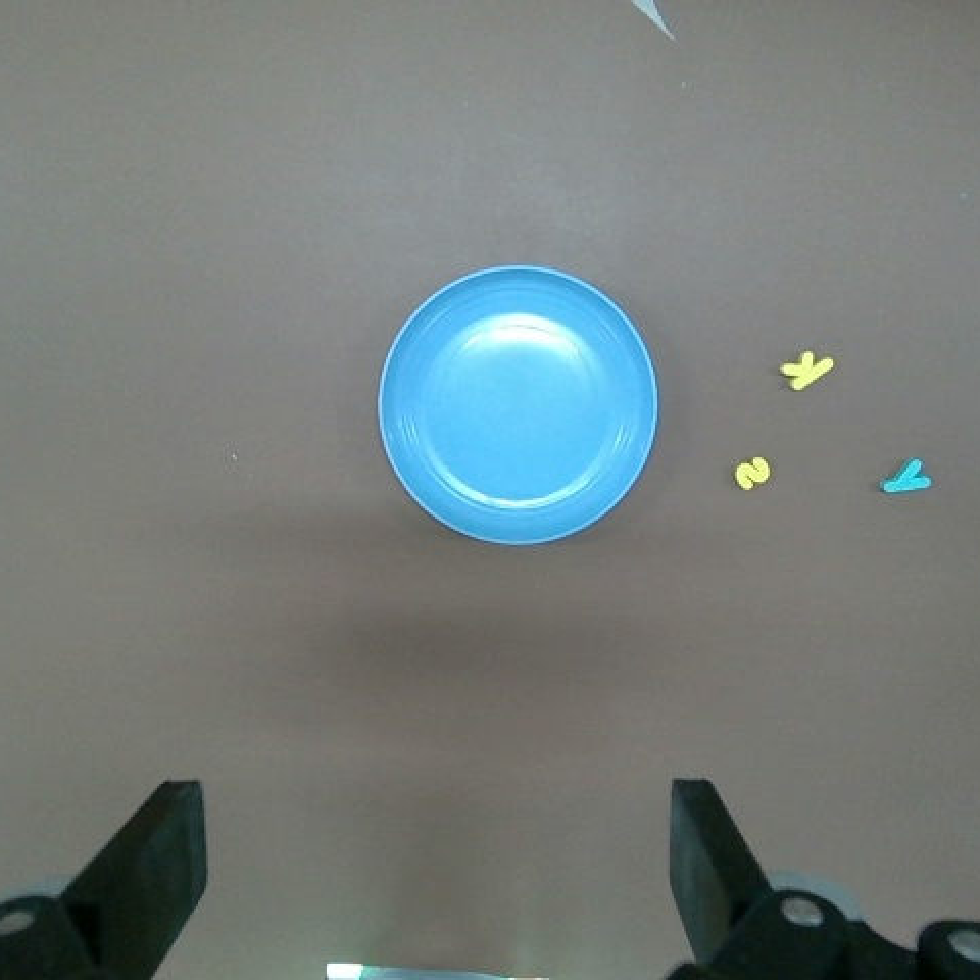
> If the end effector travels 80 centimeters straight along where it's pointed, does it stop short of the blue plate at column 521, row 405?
No
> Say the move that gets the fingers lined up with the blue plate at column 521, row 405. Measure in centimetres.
3.2 centimeters right, then 9.4 centimeters up
